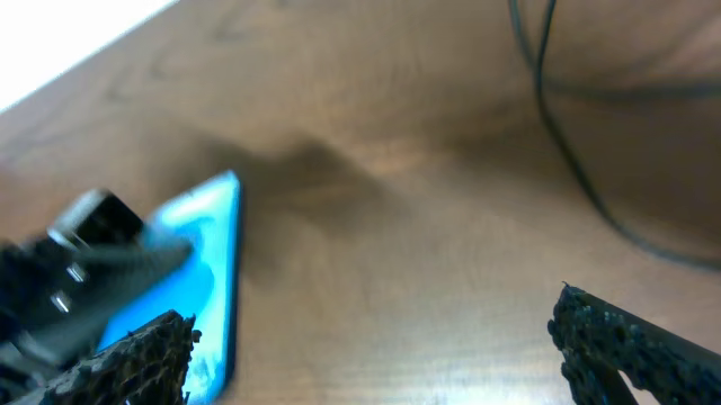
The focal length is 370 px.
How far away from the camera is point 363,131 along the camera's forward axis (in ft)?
1.05

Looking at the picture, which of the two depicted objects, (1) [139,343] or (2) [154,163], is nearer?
(1) [139,343]

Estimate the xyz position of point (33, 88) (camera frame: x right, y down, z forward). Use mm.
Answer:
(-518, -180, 579)

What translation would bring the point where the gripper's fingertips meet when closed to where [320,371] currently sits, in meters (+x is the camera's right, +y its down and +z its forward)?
(-0.030, 0.107, 0.207)

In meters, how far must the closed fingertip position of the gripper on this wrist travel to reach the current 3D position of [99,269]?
0.16

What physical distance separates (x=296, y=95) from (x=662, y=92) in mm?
288

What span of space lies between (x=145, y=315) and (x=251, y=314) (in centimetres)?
15.8

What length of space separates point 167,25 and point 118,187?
214 millimetres

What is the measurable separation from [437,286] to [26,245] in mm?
257

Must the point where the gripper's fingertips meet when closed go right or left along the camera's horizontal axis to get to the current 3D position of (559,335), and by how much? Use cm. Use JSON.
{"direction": "right", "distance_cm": 4.6}

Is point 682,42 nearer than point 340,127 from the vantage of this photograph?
Yes

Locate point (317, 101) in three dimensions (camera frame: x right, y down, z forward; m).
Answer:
(-0.038, -0.094, 0.346)

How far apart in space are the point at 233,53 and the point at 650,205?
402 millimetres

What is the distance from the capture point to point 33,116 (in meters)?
0.56

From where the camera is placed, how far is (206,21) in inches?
16.97

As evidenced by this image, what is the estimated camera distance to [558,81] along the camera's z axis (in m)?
0.26

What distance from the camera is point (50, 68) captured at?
0.57 m

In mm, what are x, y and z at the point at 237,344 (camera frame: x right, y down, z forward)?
(-112, 134, 339)

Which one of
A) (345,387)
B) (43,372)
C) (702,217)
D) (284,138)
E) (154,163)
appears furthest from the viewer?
(154,163)

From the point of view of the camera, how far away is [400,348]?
278 mm

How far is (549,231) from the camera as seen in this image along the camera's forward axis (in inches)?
9.84

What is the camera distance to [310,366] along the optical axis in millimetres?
305

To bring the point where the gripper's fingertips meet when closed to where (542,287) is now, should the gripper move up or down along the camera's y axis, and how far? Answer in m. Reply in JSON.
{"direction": "down", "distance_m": 0.024}

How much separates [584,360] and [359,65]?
1.006 feet

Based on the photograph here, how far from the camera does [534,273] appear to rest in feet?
0.82

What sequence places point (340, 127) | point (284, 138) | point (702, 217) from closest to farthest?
point (702, 217)
point (340, 127)
point (284, 138)

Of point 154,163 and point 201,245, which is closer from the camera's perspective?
point 201,245
